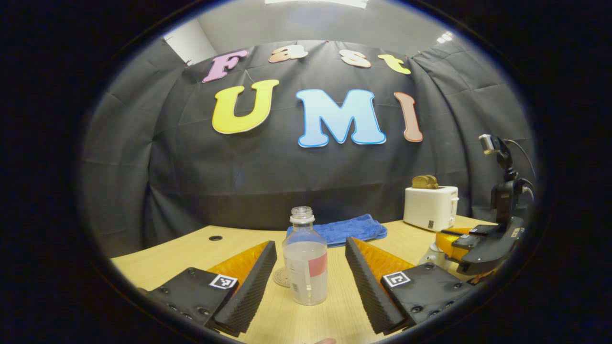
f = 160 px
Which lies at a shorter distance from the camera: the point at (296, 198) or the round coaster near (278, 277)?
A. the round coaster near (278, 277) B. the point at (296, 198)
A
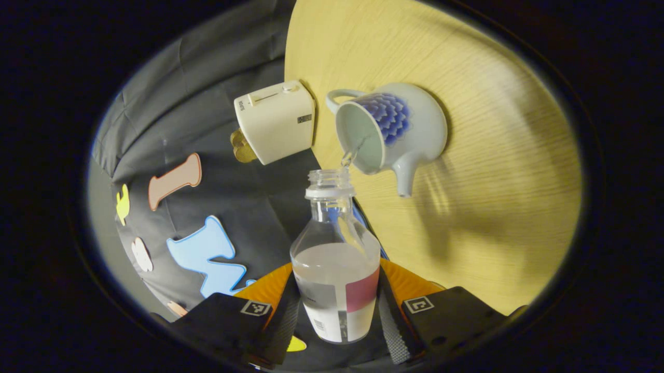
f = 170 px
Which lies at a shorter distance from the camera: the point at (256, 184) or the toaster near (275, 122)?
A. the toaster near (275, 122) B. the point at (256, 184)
A
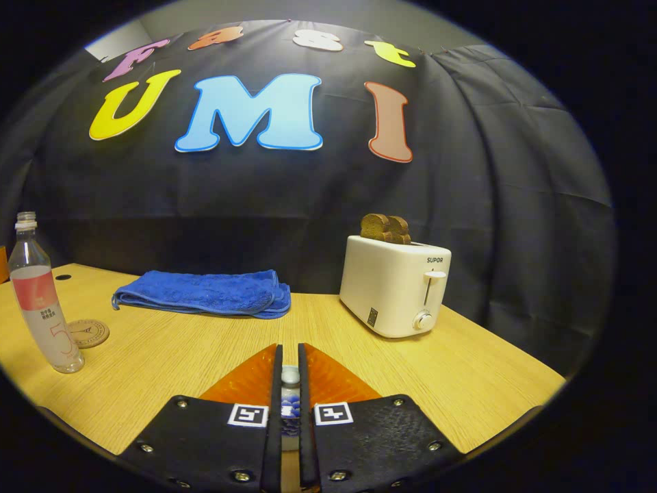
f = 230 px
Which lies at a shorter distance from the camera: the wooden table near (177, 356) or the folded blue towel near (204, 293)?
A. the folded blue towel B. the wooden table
B
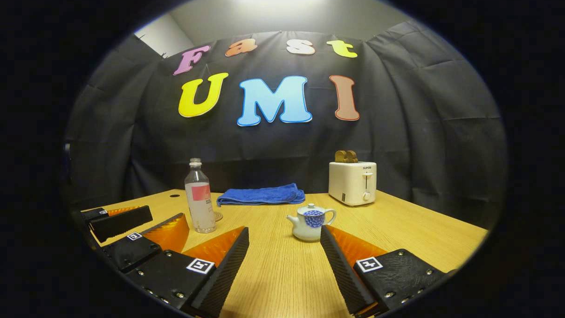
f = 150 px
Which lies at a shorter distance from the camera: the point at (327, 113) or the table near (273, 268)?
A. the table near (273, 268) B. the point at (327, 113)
A
